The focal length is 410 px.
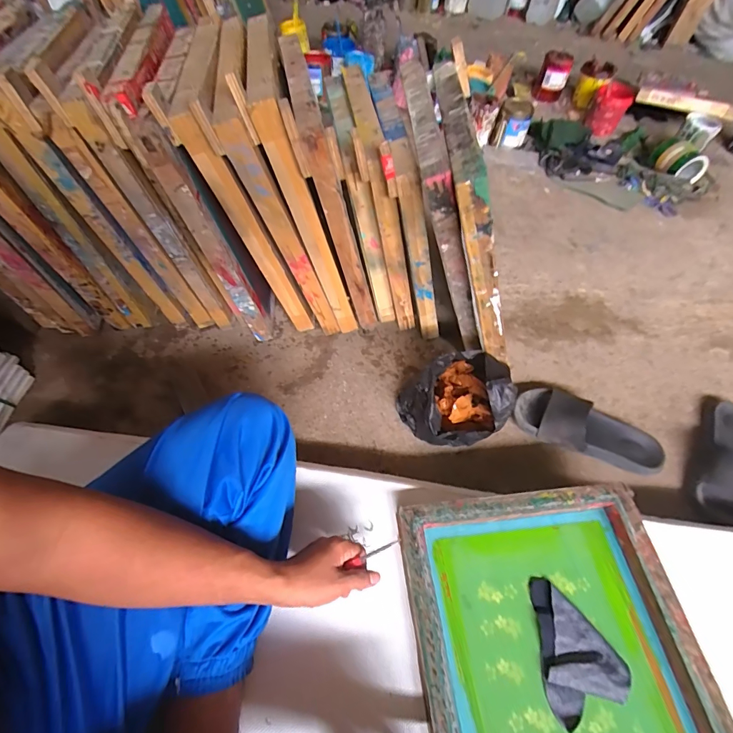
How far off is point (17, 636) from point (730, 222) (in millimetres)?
1752

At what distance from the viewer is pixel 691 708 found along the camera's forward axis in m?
0.500

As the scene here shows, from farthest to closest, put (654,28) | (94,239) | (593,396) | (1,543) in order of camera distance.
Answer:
1. (654,28)
2. (593,396)
3. (94,239)
4. (1,543)

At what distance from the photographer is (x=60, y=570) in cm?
34.4

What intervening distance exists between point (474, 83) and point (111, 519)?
159.0 centimetres

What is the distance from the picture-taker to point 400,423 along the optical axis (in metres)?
0.794

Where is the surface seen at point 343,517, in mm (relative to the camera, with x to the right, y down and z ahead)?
(-35, 234, 628)

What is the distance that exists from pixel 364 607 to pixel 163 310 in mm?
673

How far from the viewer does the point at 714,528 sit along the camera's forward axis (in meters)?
0.635

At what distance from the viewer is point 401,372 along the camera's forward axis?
0.855m

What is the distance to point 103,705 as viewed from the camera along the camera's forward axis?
401mm

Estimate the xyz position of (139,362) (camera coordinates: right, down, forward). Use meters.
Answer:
(-0.463, -0.008, 0.828)

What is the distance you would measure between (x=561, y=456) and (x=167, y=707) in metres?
0.694

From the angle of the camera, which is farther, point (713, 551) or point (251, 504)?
point (713, 551)

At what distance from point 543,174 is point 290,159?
1.022 meters

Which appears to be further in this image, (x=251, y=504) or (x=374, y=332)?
(x=374, y=332)

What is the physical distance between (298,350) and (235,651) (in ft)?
1.786

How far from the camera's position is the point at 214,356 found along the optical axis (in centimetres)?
85.2

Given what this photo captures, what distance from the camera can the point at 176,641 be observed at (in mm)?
445

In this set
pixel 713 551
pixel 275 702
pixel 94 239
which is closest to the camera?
pixel 275 702

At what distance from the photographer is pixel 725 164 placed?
1.327 meters

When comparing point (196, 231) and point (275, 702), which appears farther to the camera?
point (196, 231)

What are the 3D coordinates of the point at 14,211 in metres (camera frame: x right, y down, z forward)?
(-0.538, -0.237, 0.620)
